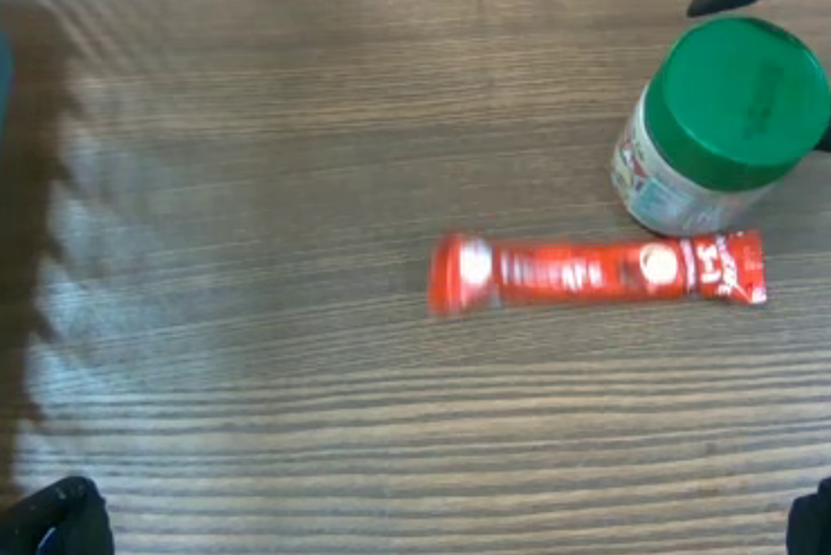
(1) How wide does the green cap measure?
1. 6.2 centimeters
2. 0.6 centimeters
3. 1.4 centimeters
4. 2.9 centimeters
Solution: 1
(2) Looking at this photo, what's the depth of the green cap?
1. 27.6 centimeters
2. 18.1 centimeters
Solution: 1
